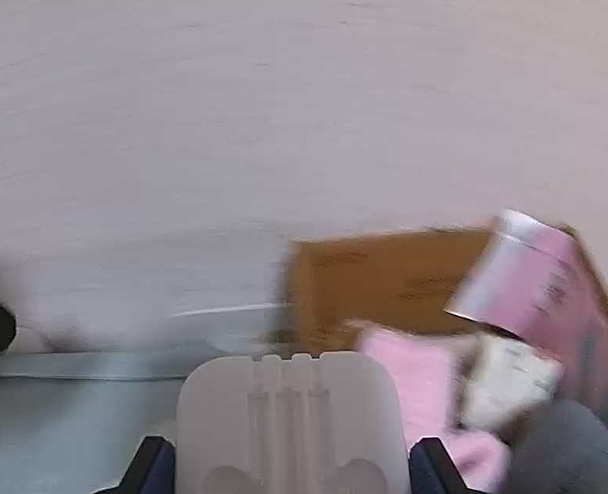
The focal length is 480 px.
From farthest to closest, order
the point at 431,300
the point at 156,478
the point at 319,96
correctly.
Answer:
the point at 431,300, the point at 319,96, the point at 156,478

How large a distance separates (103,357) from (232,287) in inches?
4.45

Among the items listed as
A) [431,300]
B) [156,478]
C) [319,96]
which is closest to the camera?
[156,478]

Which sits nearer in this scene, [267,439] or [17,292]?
[267,439]

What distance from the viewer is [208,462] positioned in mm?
107

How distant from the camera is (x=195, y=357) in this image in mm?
324

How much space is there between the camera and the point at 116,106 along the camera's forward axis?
0.664 ft

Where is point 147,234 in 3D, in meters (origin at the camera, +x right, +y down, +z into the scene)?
(-0.086, -0.008, 0.254)

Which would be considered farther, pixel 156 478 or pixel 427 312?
pixel 427 312

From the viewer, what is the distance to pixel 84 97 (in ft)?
0.649

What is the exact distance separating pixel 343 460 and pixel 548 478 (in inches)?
5.40

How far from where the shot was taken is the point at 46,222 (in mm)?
234

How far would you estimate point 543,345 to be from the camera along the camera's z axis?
27.7 cm

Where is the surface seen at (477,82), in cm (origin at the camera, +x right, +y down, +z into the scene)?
(8.5, -8.4, 21.6)

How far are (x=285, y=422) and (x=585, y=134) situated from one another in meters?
0.239

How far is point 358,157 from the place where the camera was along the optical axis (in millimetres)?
238

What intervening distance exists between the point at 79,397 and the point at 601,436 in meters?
0.325

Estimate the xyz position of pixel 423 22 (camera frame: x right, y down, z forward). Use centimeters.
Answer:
(5.3, -10.2, 19.5)

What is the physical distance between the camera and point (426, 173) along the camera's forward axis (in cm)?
24.8

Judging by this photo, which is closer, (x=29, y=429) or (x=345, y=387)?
(x=345, y=387)

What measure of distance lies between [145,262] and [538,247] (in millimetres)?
240

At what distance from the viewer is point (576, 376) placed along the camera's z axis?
0.779 feet

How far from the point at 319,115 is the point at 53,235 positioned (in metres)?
0.157
